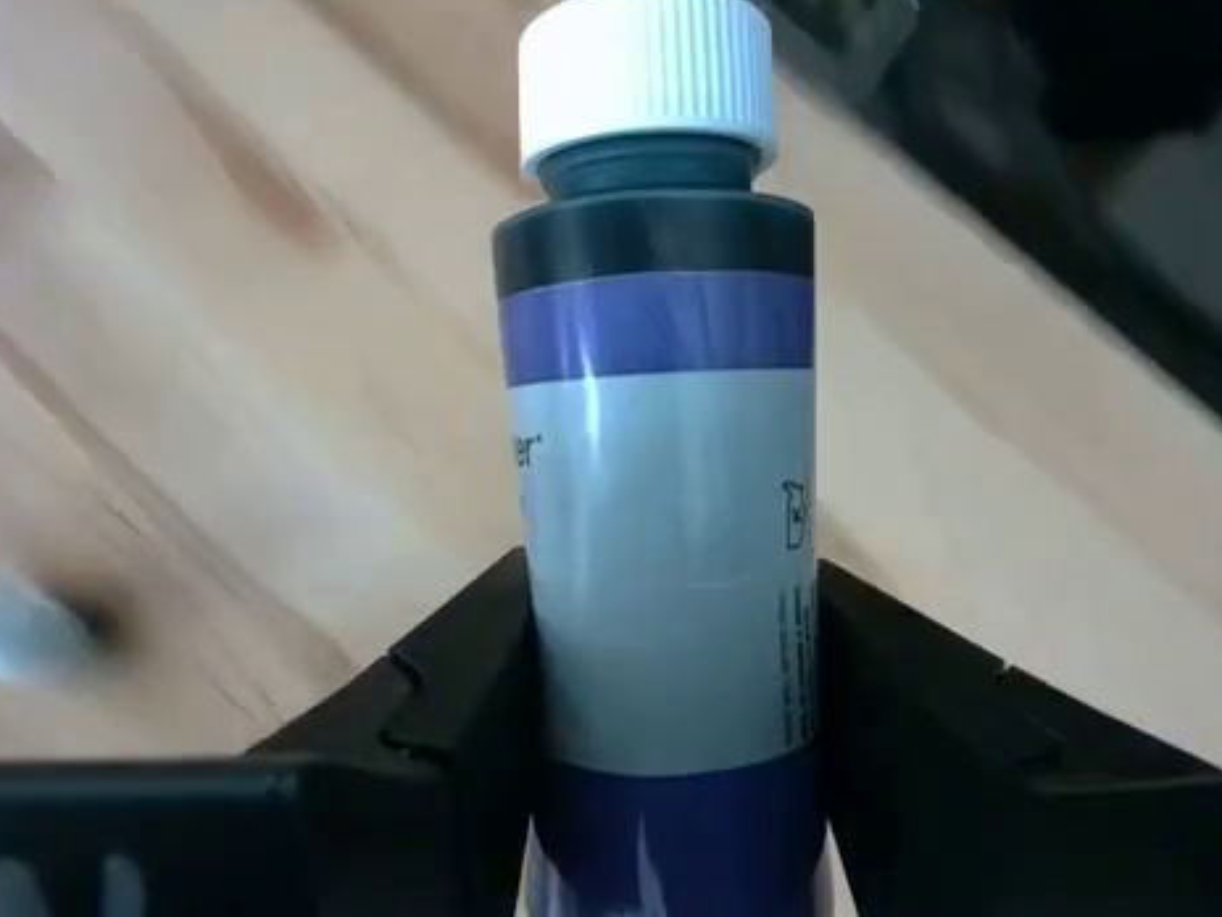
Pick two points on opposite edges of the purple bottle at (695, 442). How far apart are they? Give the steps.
True span ≈ 2.8 cm
Edge pixels: (513, 447), (813, 440)
Apparent span = √((813 − 513)² + (447 − 440)²) = 300 px
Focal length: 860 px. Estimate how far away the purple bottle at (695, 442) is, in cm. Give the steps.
Depth = focal length × true span ÷ apparent span = 860 × 2.8 ÷ 300 = 8.0 cm
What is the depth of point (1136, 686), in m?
0.219
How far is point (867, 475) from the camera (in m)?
0.229
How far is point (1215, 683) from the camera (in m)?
0.221
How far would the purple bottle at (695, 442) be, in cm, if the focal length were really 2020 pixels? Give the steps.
Depth = focal length × true span ÷ apparent span = 2020 × 2.8 ÷ 300 = 18.9 cm
